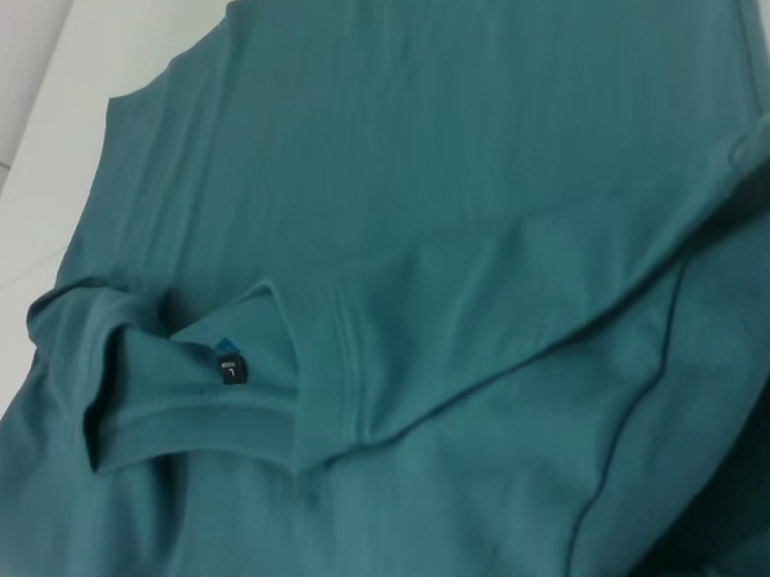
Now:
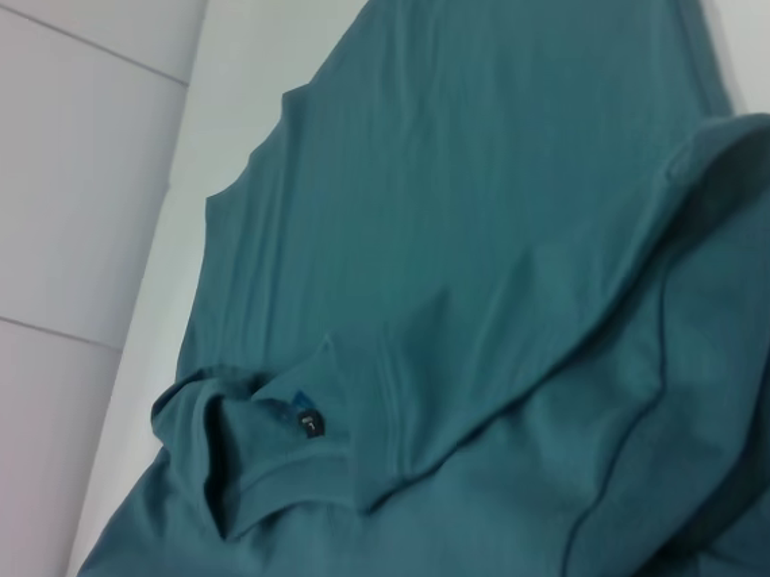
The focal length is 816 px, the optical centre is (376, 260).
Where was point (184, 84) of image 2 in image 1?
[4, 166]
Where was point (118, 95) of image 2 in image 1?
out of view
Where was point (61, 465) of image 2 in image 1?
out of view
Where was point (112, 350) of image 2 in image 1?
out of view
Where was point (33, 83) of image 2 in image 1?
out of view
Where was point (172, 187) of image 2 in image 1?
out of view
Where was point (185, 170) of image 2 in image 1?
out of view
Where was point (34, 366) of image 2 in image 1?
out of view
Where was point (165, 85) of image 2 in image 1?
out of view
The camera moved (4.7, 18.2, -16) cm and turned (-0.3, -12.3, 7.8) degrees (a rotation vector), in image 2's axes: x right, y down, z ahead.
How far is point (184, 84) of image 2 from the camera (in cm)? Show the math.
In image 1: (4, 166)
Lens distortion: small
Corrected for the turn = (4, 166) rotated by (0.3, 12.3, -7.8) degrees = (190, 205)
Disparity in y = 205 - 84 = 121 px
Pixels from centre = 205 - 260 = -55 px
Depth = (focal length · move down - pixels from centre · move ahead) / disparity = (816 · 18.2 - (-55) · (-16)) / 121 = (14851.2 - 880) / 121 = 13971.2 / 121 = 115.5 cm
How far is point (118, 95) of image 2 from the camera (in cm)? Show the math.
In image 1: out of view, so can't triangulate
Depth ≈ 110.3 cm
